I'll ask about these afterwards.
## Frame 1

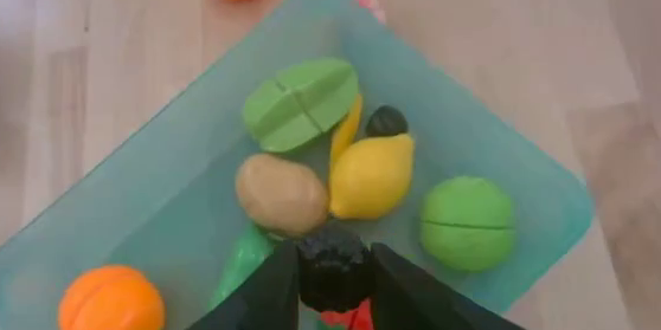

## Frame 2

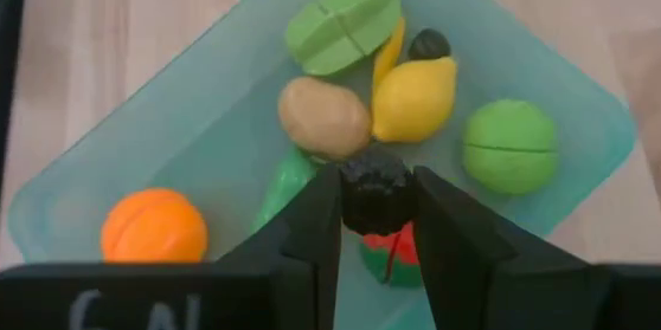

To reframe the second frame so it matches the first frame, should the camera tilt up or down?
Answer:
Up
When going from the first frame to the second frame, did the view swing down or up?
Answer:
Down
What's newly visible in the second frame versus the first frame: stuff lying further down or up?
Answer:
Down
